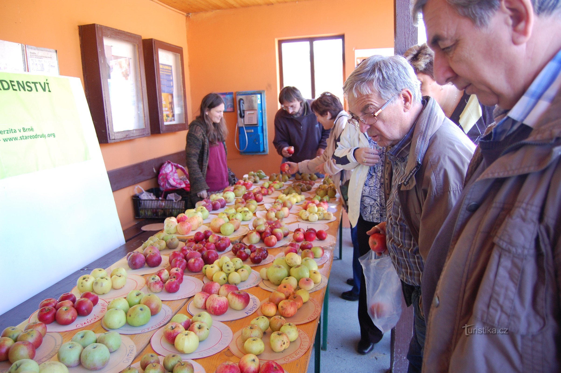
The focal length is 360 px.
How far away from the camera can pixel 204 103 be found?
146 inches

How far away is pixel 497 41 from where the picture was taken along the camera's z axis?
0.71 meters

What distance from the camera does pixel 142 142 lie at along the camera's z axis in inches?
198

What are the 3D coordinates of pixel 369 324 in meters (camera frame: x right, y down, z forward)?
(0.66, 1.03, 2.68)

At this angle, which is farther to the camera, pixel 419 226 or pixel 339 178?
pixel 339 178

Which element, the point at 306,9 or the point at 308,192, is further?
the point at 306,9

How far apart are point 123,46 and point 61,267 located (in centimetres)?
315

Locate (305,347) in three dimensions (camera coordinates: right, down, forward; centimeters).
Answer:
(9, 56, 127)

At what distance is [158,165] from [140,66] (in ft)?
4.62

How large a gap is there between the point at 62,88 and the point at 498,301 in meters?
2.74

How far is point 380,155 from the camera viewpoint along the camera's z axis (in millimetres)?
2459

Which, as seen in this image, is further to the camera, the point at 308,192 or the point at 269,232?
the point at 308,192

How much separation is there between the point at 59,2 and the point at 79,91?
5.80 feet

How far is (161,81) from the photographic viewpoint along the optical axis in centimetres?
521

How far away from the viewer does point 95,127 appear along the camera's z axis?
411cm

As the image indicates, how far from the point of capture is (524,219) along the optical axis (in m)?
0.66

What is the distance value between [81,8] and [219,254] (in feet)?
11.6

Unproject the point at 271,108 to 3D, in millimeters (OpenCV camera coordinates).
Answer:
(-160, -1346, 6246)

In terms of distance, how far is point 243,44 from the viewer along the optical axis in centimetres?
611

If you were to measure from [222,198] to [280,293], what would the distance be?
1.59m

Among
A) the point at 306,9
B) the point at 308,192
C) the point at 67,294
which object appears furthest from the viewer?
the point at 306,9

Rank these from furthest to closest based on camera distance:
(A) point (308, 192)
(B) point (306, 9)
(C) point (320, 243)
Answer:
1. (B) point (306, 9)
2. (A) point (308, 192)
3. (C) point (320, 243)

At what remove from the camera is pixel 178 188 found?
5098mm
